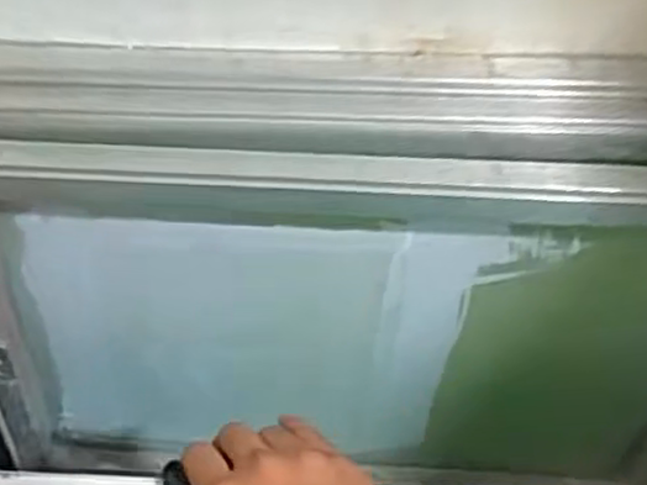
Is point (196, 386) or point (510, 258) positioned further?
point (196, 386)

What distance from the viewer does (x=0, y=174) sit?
1.914ft

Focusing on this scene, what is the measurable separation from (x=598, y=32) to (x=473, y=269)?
0.19 meters

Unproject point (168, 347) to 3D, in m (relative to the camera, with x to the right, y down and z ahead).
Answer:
(-0.144, 0.097, 0.768)

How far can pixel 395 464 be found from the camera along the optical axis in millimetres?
927

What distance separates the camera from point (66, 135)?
58.2cm

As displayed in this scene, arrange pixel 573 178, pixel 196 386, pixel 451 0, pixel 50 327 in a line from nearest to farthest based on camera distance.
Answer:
pixel 451 0
pixel 573 178
pixel 50 327
pixel 196 386

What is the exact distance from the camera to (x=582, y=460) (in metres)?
0.90

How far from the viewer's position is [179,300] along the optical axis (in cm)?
72.2

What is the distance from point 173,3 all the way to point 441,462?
597 mm

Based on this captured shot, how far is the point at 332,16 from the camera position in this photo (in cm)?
56.6

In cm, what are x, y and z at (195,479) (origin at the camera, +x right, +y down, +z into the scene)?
(-6.8, 12.4, 43.8)

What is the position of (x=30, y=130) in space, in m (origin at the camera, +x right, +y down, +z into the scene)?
(-0.208, -0.080, 0.578)

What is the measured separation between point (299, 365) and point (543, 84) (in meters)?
0.34

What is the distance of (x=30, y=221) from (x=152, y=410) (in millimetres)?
276

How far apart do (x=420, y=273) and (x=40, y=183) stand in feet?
0.98

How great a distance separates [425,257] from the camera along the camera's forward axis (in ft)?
2.14

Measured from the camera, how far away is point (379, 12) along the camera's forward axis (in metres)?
0.56

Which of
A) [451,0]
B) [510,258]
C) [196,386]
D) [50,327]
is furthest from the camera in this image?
[196,386]

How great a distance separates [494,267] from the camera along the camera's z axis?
0.66 meters

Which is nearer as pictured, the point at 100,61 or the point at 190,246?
the point at 100,61

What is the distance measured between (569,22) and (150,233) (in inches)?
13.45
